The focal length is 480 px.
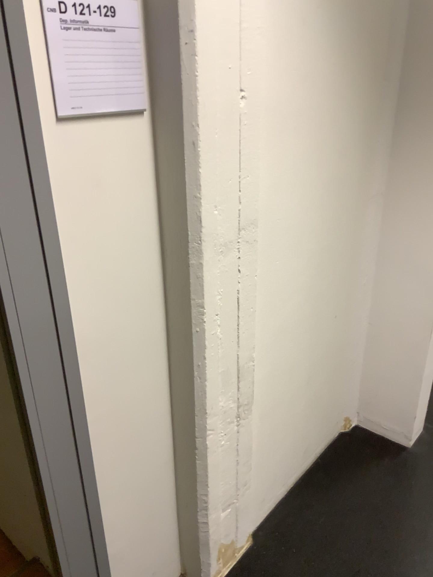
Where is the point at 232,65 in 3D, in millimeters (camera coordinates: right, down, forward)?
(36, -470, 1028)

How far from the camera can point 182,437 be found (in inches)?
53.9

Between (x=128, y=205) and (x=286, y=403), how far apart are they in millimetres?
994

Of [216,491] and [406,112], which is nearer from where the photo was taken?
[216,491]

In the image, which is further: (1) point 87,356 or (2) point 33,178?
(1) point 87,356

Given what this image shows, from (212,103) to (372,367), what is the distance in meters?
1.51

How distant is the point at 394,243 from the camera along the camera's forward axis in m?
1.87

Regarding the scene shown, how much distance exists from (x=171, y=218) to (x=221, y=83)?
0.32m

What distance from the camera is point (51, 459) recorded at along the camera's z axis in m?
1.08

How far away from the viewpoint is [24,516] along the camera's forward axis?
1686 mm

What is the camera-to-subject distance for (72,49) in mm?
867

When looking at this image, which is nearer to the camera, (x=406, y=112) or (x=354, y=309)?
(x=406, y=112)

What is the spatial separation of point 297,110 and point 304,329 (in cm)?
75

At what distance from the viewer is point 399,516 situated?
181 centimetres

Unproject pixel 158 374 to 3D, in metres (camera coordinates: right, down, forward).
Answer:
(-0.16, 0.25, 1.30)

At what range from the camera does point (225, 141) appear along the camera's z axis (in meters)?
1.07

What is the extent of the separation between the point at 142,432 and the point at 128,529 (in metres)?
0.30

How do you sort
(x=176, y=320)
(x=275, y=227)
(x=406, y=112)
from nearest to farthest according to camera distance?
(x=176, y=320) → (x=275, y=227) → (x=406, y=112)

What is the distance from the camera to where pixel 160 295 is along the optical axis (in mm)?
1220

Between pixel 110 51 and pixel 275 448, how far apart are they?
1.40 meters

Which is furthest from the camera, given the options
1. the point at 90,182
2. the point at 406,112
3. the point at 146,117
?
the point at 406,112

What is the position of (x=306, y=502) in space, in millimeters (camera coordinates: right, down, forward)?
(360, 870, 1874)

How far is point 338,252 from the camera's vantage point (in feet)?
5.72
